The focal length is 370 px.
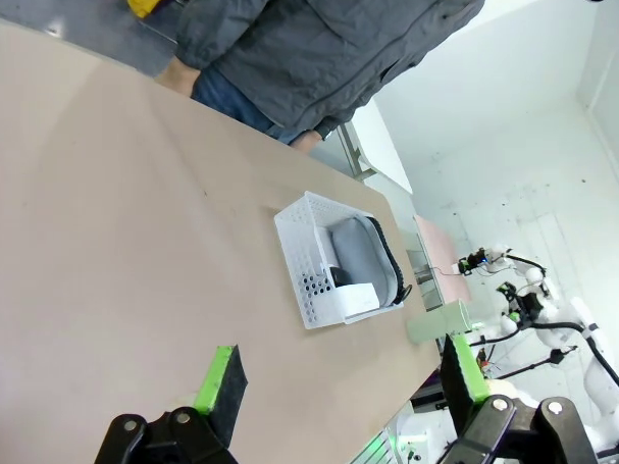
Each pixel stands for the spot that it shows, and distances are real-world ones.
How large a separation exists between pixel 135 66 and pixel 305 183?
5.121ft

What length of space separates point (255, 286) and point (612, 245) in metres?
3.189

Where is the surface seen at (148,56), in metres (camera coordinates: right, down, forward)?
(-0.934, -1.017, 1.840)

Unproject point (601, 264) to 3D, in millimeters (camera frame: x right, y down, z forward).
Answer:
(2419, 262, 2386)

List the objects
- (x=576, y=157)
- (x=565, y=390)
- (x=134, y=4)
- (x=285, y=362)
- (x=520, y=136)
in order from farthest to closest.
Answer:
(x=520, y=136)
(x=576, y=157)
(x=565, y=390)
(x=134, y=4)
(x=285, y=362)

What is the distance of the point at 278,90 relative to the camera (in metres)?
0.707

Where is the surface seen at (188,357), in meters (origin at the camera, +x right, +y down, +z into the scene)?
(-0.128, 0.131, 0.360)

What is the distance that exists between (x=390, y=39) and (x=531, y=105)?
2909 millimetres

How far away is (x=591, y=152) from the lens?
2.540 m

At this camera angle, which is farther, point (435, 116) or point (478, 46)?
point (435, 116)

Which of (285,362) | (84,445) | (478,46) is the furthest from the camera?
(478,46)

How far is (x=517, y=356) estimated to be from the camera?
104.41 inches

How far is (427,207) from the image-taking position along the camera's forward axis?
339.8 cm

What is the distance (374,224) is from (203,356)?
0.461 m

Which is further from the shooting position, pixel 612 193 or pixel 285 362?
pixel 612 193

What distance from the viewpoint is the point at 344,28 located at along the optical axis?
23.54 inches

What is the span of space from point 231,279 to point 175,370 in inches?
6.02

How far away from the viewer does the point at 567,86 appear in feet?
8.262

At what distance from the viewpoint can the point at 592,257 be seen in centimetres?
244.0

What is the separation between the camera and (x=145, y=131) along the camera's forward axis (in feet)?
1.408

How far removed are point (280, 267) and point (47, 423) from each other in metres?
0.405

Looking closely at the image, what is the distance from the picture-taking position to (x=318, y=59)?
65.0 centimetres

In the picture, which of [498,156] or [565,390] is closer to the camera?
[565,390]
